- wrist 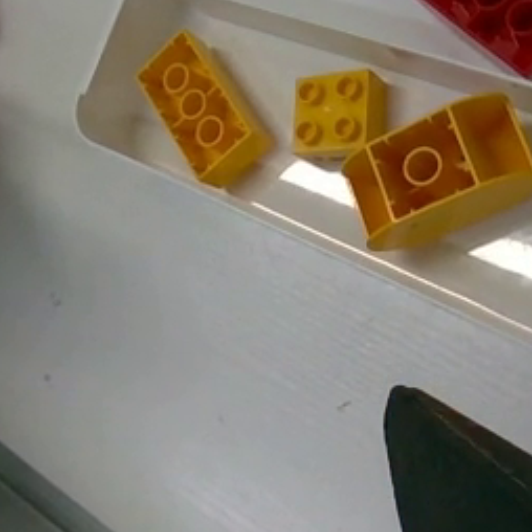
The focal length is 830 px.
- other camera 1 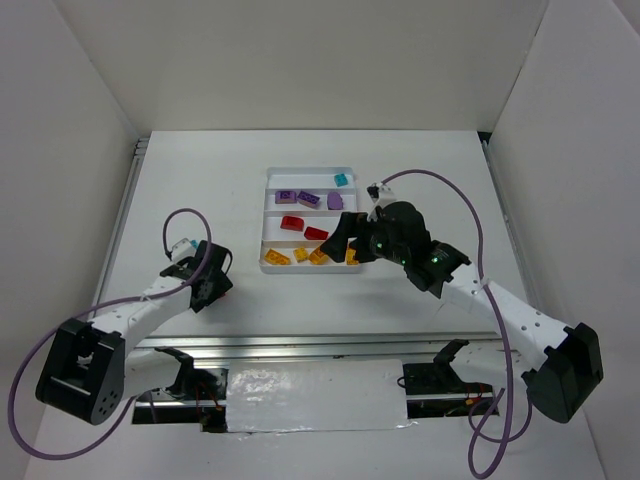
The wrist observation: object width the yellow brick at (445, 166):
1.6 inches
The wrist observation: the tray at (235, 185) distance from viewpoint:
14.3 inches
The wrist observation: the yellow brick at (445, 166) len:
2.4 inches
